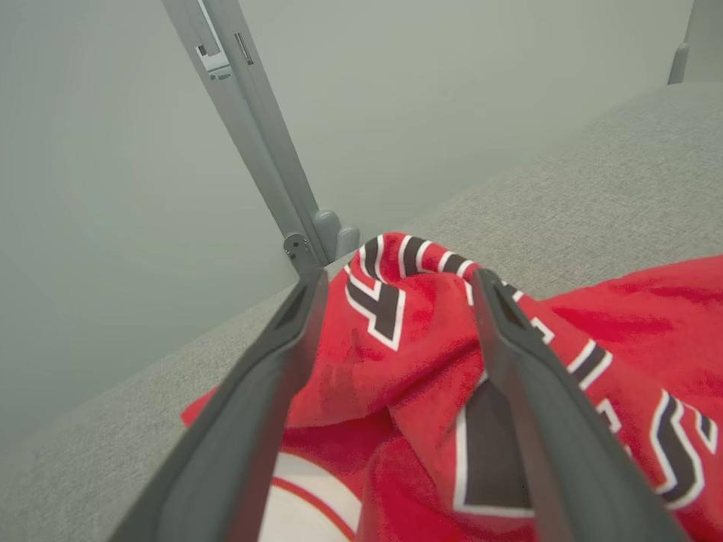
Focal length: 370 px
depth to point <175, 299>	21.8 in.
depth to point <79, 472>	8.5 in.
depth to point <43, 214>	16.9 in.
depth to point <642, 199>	10.5 in.
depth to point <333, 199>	22.9 in.
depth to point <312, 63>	18.2 in.
